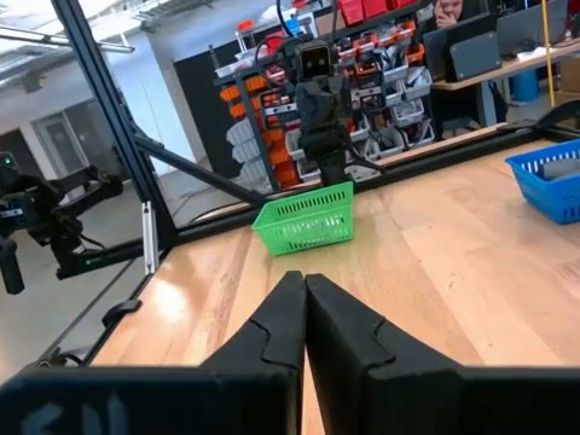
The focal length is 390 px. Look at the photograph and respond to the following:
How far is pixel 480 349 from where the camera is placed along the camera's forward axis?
31.4 cm

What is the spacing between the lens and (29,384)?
0.110 ft

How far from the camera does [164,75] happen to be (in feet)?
14.737

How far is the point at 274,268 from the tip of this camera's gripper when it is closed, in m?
0.448

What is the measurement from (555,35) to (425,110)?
0.779 m

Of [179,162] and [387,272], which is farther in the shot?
[179,162]

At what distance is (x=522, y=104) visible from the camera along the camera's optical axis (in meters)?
3.817

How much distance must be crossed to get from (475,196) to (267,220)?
30.9 centimetres

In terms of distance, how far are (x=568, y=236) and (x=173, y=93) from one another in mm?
4702

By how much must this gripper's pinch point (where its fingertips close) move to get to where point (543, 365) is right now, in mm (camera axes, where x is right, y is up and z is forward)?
(173, -84, 174)

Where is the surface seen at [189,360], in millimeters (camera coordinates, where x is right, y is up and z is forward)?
(-108, -152, 408)

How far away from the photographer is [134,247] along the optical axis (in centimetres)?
81.3

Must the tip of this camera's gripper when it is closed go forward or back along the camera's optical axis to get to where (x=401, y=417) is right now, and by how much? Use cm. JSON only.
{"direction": "back", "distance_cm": 6.2}

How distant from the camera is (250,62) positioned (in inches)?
107.10

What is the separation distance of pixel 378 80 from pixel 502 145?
1.654 m

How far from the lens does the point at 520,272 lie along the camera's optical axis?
38.8 cm

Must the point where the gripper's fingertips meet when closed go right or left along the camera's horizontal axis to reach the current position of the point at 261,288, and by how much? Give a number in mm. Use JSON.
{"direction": "left", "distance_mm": 41}

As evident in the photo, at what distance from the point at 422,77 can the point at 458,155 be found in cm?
168.8

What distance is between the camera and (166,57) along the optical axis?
4441 millimetres

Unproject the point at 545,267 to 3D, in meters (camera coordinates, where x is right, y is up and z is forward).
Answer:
(0.240, -0.047, 0.385)

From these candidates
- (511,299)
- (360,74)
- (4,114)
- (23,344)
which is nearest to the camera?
(511,299)

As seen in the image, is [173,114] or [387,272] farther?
[173,114]

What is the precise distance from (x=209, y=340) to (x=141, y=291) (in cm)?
24.4

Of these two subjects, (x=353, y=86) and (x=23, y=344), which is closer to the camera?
(x=353, y=86)

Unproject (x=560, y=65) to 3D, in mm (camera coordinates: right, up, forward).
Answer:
(2087, 1177, 3178)

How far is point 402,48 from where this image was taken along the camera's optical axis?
2.220 metres

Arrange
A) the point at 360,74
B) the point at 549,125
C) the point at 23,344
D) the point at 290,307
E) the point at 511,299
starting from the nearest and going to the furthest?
the point at 290,307 → the point at 511,299 → the point at 549,125 → the point at 360,74 → the point at 23,344
